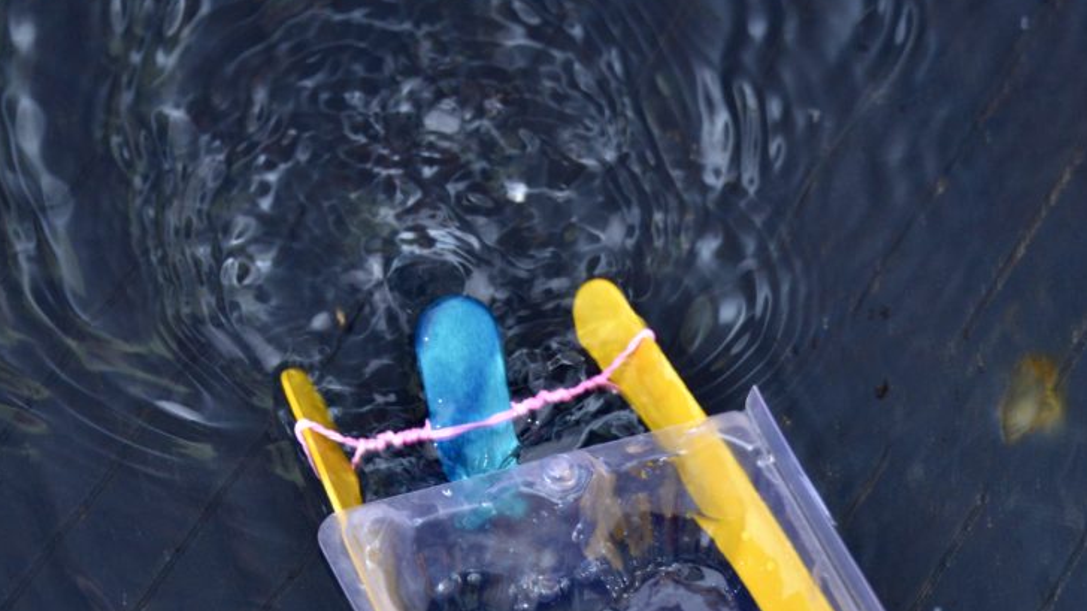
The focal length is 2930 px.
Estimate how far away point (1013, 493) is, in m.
0.748
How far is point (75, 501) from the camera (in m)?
0.747
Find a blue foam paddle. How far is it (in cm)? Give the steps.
Location: (465, 384)
Edges: (450, 295), (481, 472)
Span in pixels = √((481 - 450)² + (472 - 295)²) = 180 px
Actual span ≈ 4.5 cm
Depth = focal length × actual span / span in pixels = 2930 × 4.5 / 180 = 73.2 cm
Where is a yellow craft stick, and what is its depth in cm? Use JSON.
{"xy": [344, 501], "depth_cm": 73.0}
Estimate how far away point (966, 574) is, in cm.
73.4
